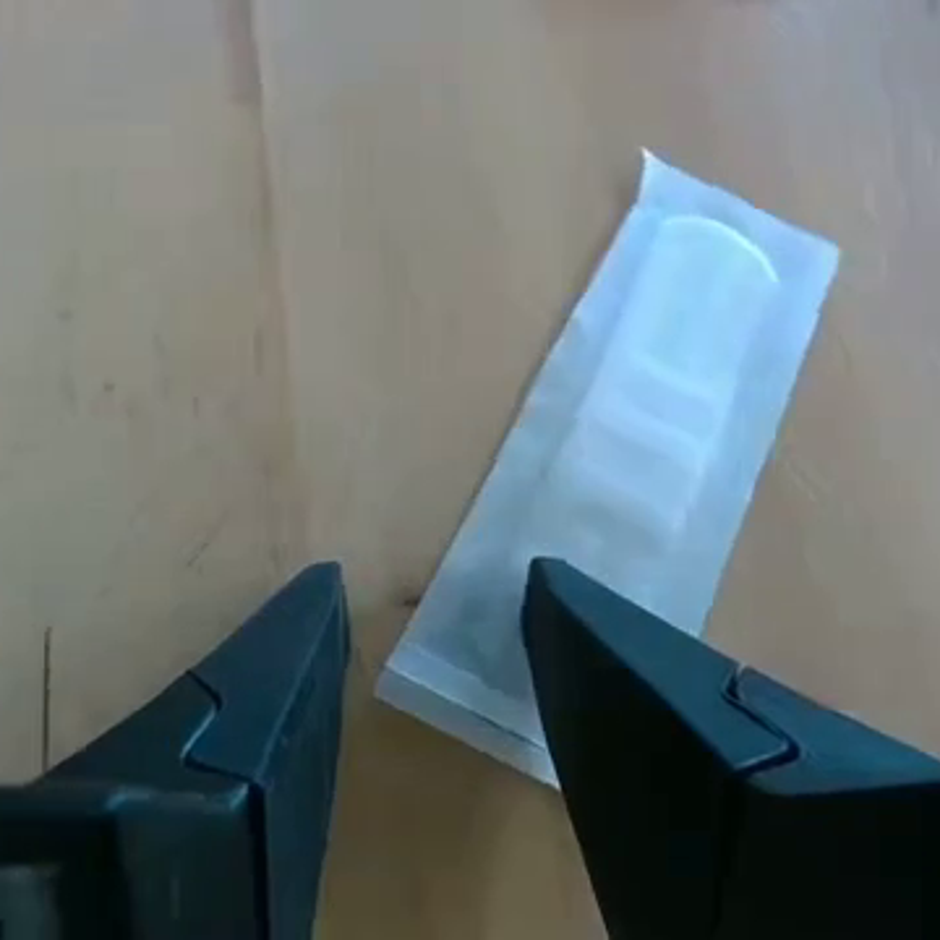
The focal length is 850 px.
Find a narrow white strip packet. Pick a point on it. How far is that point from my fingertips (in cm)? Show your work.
Where the fingertips would meet: at (456, 609), depth: about 10.9 cm
Narrow white strip packet: at (620, 484), depth: about 9.6 cm
Ahead = object depth - fingertip depth = 9.6 - 10.9 = -1.3 cm
Right of the fingertips: about 1.7 cm
Down from the fingertips: about -1.6 cm
Straight-line distance = sqrt(ahead^2 + right^2 + down^2) = sqrt((-1.3)^2 + 1.7^2 + (-1.6)^2) = 2.7 cm
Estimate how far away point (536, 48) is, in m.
0.11
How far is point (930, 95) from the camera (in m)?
0.11
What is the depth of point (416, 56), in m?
0.11
